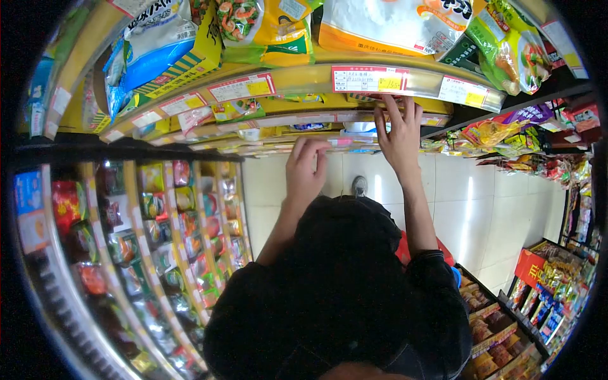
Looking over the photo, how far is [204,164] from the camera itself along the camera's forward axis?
1.058 m

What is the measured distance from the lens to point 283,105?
410mm

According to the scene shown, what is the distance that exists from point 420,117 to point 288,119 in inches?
10.98

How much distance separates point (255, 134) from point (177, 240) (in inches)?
25.37

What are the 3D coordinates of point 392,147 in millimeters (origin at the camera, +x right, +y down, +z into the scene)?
(149, -71, 326)

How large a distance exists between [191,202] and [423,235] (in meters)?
1.044

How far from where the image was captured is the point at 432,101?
354mm

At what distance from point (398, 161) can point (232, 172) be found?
4.260 ft

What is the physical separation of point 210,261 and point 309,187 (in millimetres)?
938

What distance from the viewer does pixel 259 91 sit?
231mm

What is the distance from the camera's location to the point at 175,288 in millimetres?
688

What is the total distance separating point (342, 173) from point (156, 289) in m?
1.391

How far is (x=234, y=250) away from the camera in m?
1.332

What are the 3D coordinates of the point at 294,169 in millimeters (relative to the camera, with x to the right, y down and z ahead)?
(-30, -31, 362)

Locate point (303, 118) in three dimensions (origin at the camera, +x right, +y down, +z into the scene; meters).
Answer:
(-0.014, -0.151, 0.418)

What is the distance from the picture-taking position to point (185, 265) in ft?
2.492

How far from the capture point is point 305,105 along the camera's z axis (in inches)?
15.53

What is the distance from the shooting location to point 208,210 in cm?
104.5
